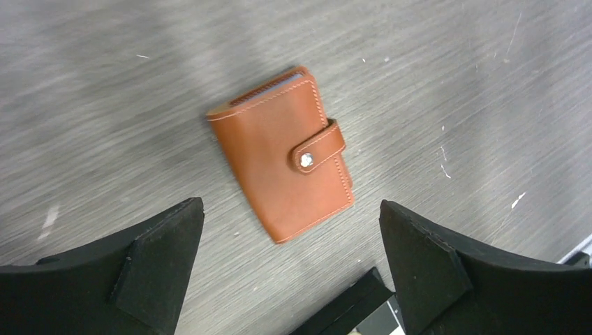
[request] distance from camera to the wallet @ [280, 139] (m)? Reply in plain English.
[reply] From the lens, the wallet @ [280, 139] is about 0.198 meters away.
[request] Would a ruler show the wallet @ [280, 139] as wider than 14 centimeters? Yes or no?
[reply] No.
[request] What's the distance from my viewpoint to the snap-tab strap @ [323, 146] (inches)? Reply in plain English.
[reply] The z-distance from the camera to the snap-tab strap @ [323, 146] is 8.3 inches.
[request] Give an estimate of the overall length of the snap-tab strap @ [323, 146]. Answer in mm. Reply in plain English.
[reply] The true length of the snap-tab strap @ [323, 146], not its pixel size, is 42 millimeters.
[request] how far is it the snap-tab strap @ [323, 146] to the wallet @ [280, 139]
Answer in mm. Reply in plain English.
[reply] The direct distance between the snap-tab strap @ [323, 146] and the wallet @ [280, 139] works out to 32 millimeters.
